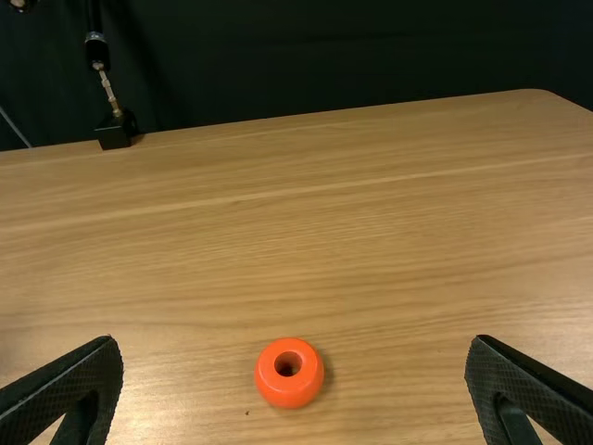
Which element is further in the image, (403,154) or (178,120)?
(178,120)

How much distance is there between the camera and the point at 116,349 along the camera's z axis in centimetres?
9.5

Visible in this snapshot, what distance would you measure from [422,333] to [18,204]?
1.620 feet

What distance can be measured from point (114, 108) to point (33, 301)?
0.37m

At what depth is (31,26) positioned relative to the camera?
1.901ft

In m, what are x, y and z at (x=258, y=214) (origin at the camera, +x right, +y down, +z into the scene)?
(-0.034, -0.010, 0.385)

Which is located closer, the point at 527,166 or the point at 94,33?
the point at 527,166

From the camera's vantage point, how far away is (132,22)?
59.8 centimetres

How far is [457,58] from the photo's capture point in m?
0.63

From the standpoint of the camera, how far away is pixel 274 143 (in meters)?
0.52

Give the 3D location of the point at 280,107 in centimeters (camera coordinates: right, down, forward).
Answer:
(-1.9, -22.1, 68.0)

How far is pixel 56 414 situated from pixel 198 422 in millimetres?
171

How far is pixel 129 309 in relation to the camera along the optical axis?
0.30 meters

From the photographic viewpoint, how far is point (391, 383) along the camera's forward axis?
228 mm

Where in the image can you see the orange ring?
(289,372)

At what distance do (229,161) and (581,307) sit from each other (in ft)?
1.31

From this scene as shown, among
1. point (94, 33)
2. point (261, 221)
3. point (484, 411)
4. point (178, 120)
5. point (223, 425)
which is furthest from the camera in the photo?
point (178, 120)

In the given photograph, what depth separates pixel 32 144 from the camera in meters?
0.69
